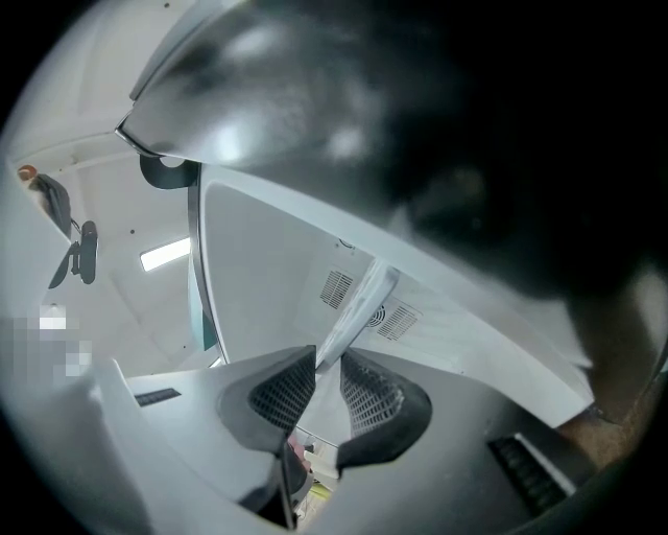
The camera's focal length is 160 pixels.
Checking: how far is the spot at (384, 391) from my camera right now?
(A) 0.12 m (B) 0.03 m (C) 0.06 m
Answer: (C)
Which has the larger depth value, the spot at (257, 376) or the spot at (318, 289)?
(A) the spot at (318, 289) (B) the spot at (257, 376)
Answer: (A)
The spot at (294, 279) and the spot at (203, 293): which is further from the camera?
(A) the spot at (294, 279) (B) the spot at (203, 293)
Answer: (A)
What's the depth of the spot at (204, 371) in this frame?
(A) 0.02 m (B) 0.03 m (C) 0.06 m
Answer: (C)
If I drew a straight line from the spot at (204, 371) to the spot at (199, 165), how long would it be?
(A) 0.19 m (B) 0.04 m (C) 0.11 m (D) 0.07 m
Answer: (C)
Can you tell how far the spot at (199, 165) is from the camera?
(A) 0.11 m (B) 0.07 m
Answer: (B)
Find the distance between the spot at (384, 391) and the spot at (318, 289).
(A) 0.58 m (B) 0.27 m
Answer: (B)
